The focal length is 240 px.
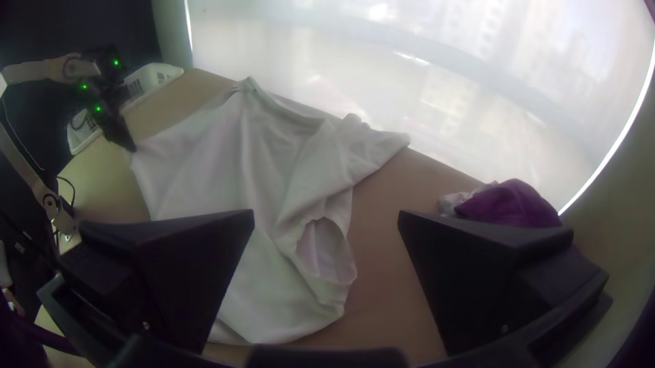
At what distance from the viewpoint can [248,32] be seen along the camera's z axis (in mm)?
818

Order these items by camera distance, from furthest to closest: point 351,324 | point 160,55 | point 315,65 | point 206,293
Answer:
1. point 160,55
2. point 315,65
3. point 351,324
4. point 206,293

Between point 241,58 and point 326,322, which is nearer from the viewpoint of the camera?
point 326,322

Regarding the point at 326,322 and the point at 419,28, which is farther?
the point at 419,28

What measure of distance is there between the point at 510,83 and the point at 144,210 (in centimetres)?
90.7

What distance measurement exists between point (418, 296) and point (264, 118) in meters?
0.512

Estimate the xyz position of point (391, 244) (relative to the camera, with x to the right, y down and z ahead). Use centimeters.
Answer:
(10.6, 14.8, 36.1)

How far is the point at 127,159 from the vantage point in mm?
435

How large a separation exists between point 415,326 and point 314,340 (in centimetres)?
15.0

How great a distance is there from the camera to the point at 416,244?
0.087 metres

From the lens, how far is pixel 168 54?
49.69 inches

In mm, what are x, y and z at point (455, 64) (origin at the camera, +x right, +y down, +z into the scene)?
(342, -248, 530)

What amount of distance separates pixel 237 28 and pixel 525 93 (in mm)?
1057

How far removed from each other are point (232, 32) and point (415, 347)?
116.4 centimetres

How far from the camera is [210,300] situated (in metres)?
0.062

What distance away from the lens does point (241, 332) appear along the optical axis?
244 mm

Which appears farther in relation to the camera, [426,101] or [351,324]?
[426,101]

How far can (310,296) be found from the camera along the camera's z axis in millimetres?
296

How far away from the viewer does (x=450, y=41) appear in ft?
1.640

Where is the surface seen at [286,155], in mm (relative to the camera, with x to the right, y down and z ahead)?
(-86, -1, 486)

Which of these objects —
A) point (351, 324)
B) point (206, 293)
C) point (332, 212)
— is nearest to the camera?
point (206, 293)

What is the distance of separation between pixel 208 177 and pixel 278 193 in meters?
0.152

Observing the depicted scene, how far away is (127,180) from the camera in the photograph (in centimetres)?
39.2
